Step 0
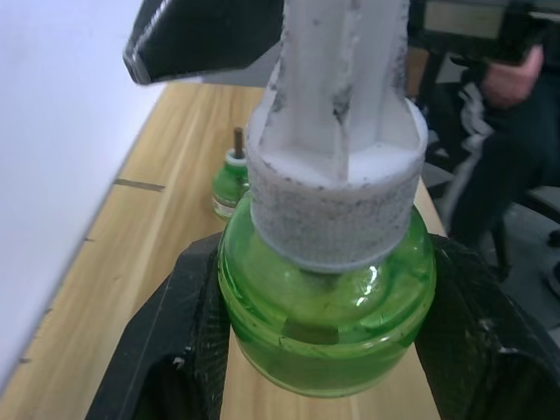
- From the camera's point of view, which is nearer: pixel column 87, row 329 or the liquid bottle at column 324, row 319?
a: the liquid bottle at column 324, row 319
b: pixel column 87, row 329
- a
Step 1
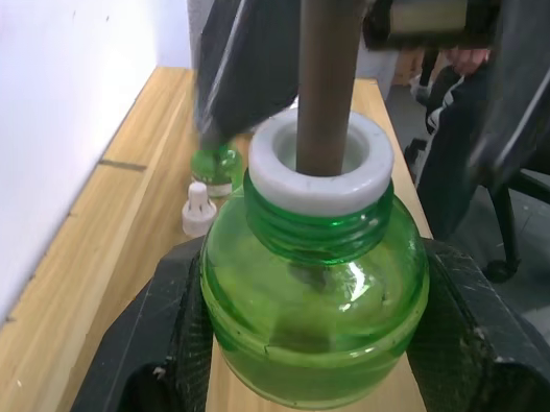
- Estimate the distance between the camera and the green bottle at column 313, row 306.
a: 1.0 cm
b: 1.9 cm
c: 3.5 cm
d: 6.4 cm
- d
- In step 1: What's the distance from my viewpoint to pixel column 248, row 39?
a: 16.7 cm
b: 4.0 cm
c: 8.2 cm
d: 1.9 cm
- c
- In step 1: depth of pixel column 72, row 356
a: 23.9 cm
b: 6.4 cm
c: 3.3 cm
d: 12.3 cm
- a
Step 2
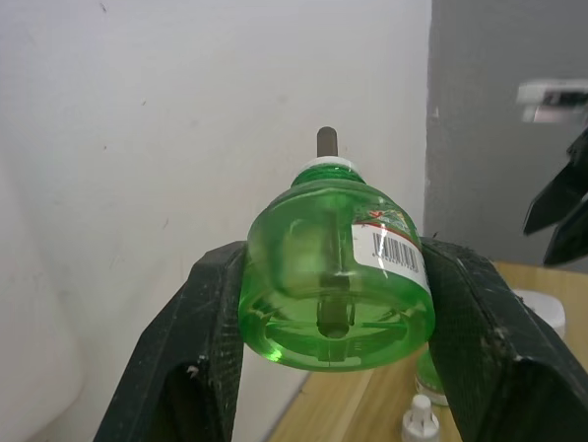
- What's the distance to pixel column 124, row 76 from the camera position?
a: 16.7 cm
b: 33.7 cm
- a
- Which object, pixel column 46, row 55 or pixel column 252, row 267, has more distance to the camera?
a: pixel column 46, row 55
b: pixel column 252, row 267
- a
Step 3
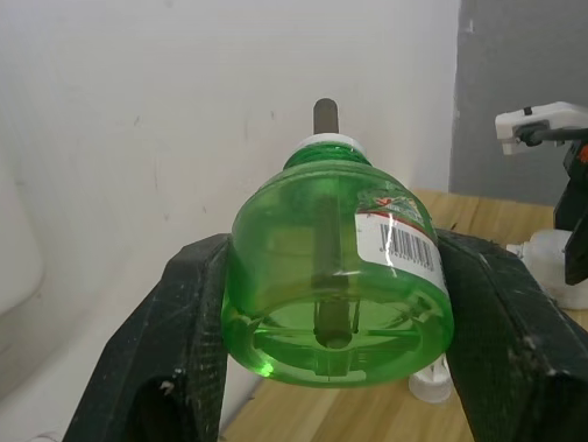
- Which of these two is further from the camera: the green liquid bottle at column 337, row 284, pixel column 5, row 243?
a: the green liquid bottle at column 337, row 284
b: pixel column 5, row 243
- b
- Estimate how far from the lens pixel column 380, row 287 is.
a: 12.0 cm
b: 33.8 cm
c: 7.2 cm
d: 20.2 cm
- c
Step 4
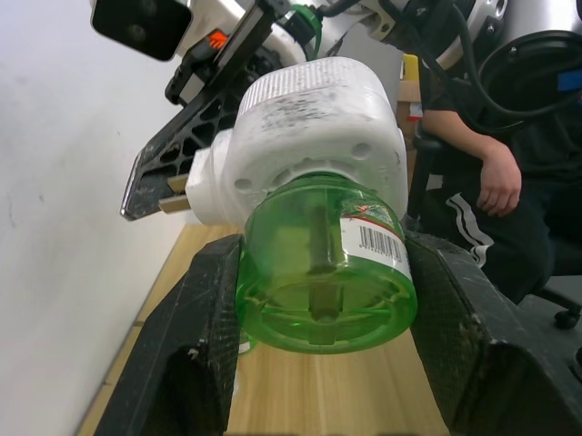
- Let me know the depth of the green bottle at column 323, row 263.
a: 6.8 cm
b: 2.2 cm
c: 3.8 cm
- a
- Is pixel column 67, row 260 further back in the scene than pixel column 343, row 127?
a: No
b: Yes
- b
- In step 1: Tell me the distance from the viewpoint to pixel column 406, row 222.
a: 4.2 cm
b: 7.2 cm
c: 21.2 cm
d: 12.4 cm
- b
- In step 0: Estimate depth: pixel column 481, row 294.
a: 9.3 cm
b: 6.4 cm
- b
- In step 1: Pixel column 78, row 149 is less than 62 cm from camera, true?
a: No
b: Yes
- b
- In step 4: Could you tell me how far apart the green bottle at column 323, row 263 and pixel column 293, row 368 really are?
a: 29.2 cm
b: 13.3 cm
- a
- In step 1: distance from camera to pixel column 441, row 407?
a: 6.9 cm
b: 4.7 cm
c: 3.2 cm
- a
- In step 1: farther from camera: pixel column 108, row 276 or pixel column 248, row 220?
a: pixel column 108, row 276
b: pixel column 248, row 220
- a
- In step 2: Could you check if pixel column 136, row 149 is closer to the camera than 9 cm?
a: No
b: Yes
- a
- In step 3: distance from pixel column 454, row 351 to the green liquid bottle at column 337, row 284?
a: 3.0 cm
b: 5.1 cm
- a
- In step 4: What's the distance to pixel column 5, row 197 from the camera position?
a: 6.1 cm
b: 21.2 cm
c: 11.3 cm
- b
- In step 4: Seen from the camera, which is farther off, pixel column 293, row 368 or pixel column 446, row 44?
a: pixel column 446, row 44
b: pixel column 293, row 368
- b
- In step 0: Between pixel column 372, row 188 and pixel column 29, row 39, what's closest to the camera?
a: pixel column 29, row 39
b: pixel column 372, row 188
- b
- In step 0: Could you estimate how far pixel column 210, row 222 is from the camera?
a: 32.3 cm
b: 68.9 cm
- a
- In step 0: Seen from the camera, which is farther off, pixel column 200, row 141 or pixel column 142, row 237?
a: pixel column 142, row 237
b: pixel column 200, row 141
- b
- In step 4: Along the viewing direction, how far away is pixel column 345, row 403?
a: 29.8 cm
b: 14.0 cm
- a
